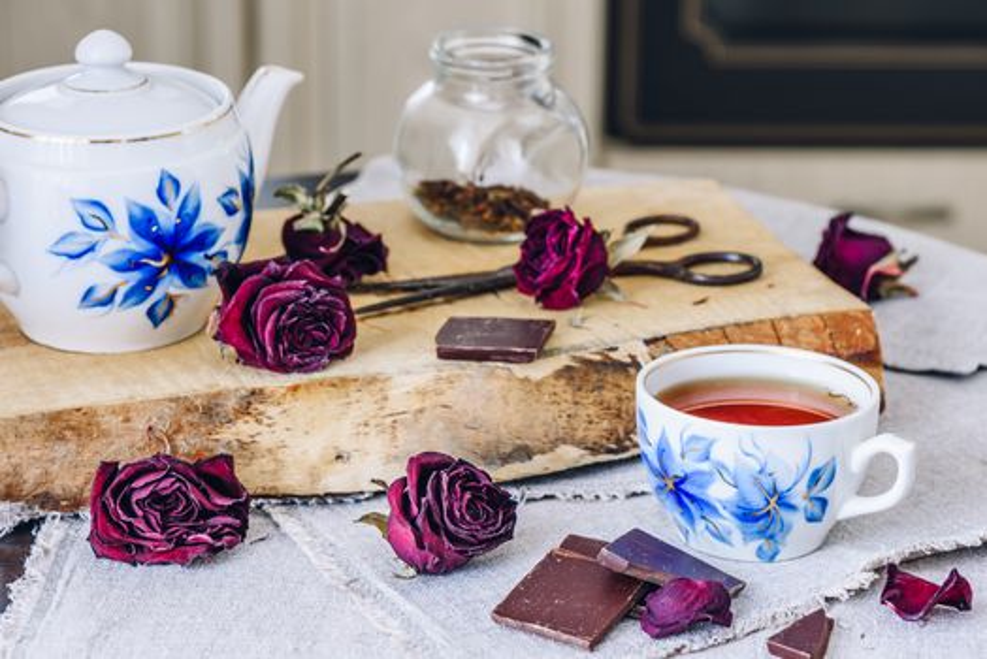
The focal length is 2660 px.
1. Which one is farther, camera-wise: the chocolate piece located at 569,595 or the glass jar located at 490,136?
the glass jar
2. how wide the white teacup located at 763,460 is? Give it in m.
0.100 m
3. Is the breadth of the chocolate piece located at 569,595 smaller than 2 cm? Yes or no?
no
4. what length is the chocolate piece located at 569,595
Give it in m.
0.054 m
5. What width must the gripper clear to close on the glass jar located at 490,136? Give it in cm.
8.6 cm
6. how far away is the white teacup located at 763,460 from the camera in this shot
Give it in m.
0.948 m
